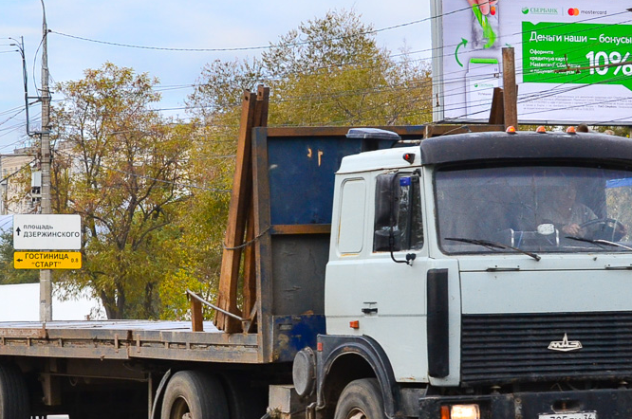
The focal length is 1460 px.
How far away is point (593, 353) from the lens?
10.7m

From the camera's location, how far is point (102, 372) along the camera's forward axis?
14.6m

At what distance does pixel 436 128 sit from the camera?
40.0 feet

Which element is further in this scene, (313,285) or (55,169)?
(55,169)

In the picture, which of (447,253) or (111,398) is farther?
(111,398)

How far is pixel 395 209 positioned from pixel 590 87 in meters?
28.8

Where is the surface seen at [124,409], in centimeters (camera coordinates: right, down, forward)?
(-223, 234, 1685)

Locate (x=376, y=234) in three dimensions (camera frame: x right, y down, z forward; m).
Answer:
(0.45, 0.19, 10.89)

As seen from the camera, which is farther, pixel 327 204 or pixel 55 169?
pixel 55 169

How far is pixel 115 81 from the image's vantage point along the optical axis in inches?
1941

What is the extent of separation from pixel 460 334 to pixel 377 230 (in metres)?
1.08

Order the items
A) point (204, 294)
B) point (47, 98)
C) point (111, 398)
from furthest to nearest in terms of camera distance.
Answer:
point (204, 294) > point (47, 98) > point (111, 398)

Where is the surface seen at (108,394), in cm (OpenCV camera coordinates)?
(-237, 212, 1652)

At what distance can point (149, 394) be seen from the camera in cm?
1370

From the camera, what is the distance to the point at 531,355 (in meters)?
10.5

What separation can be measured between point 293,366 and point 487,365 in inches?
72.4

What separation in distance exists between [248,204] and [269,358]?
1372 mm

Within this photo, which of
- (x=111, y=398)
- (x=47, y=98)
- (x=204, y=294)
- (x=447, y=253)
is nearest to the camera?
(x=447, y=253)

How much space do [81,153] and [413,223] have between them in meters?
39.9

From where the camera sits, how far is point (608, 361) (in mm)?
10741

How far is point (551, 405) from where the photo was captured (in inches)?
411

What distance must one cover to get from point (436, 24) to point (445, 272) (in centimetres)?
2855

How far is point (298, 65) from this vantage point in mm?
57594
